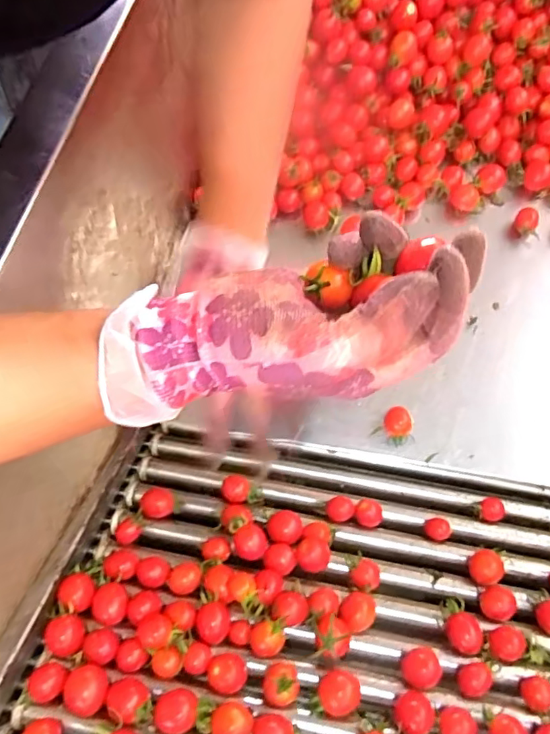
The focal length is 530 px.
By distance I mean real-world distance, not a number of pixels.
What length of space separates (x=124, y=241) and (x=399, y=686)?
417 mm

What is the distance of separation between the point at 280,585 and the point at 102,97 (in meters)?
0.39

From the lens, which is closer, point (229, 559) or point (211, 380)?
point (211, 380)

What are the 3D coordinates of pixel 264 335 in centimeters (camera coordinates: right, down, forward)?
(-0.4, -1.3, 22.6)

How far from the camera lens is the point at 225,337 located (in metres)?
0.23

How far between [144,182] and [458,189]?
32.8 cm

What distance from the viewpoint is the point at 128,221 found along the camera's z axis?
0.47 meters

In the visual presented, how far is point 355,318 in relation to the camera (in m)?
0.21

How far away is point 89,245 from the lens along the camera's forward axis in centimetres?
41.3

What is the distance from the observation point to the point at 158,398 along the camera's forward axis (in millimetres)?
245

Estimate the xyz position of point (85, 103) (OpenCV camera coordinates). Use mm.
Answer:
(-131, -182, 392)

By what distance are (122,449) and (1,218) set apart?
0.788 ft

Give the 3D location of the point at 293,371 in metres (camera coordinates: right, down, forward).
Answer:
(0.008, 0.002, 0.223)

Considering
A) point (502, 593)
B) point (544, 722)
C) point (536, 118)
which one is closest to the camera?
point (544, 722)

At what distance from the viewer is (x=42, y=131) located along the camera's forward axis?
0.37 metres

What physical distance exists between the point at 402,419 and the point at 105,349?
1.077ft

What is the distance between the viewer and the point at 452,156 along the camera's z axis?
596 mm

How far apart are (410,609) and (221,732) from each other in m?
0.17

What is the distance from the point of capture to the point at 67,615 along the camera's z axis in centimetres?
39.6

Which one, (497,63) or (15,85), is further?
(497,63)

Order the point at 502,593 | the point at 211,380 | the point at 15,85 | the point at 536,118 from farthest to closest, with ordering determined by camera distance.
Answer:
the point at 536,118 → the point at 15,85 → the point at 502,593 → the point at 211,380

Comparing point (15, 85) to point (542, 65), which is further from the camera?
point (542, 65)

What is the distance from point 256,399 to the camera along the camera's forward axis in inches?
16.18
